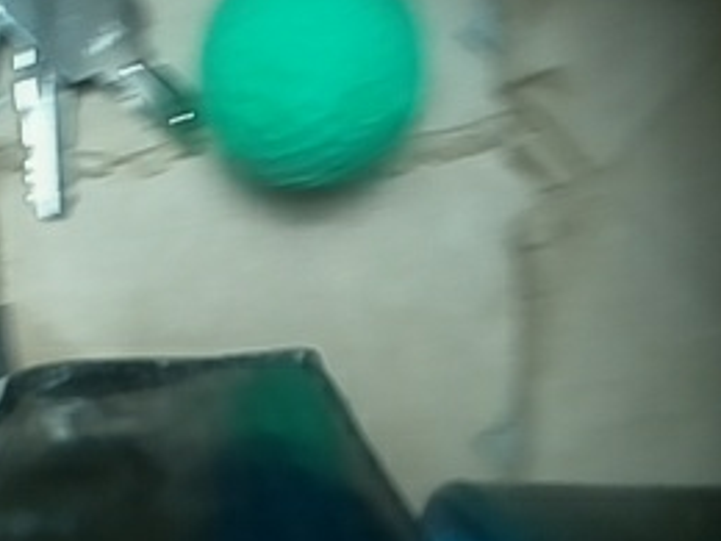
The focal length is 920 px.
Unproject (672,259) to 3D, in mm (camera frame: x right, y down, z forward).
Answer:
(57, -2, 182)

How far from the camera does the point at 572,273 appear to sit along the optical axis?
18.1 cm

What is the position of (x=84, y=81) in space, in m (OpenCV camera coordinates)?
(-0.052, -0.037, 0.172)

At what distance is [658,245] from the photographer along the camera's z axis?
0.596ft

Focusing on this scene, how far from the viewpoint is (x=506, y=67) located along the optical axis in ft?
0.588

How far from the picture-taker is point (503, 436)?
180 mm

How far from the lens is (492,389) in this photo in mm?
180

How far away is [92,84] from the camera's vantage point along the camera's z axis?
0.566 ft

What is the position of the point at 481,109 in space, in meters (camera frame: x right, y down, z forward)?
(0.023, -0.030, 0.180)

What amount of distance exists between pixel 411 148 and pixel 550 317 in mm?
40

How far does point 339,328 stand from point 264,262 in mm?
19

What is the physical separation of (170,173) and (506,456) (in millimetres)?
83

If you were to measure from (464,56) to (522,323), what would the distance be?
0.168 ft

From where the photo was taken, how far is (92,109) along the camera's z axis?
17.3cm

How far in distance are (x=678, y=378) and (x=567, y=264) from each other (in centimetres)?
2.9

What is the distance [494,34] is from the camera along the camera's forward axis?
0.180 meters

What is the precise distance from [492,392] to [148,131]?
0.082 metres

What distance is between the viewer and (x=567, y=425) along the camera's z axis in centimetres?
18.0
